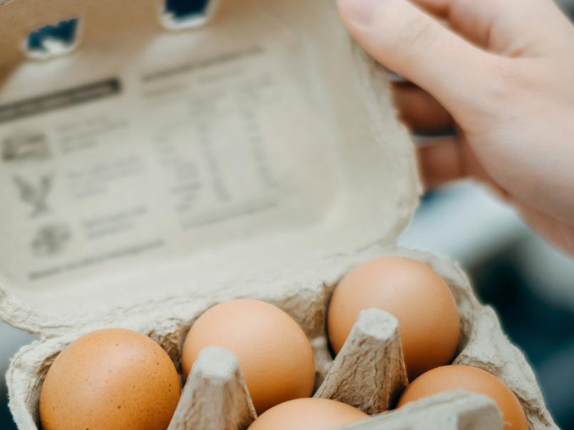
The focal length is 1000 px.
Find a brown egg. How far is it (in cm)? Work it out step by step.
Pixel: (109, 394)
Edge pixels: (41, 420), (176, 370)
Size in pixels = √((176 - 41)² + (420 - 370)²) = 144 px
Real size ≈ 4.0 cm
Distance = focal length × real size / size in pixels = 1000 × 4.0 / 144 = 27.8 cm
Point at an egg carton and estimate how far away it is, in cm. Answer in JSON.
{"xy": [199, 212], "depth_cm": 33.9}
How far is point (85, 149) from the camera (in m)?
0.336
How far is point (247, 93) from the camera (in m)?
0.348
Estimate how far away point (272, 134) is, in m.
0.347
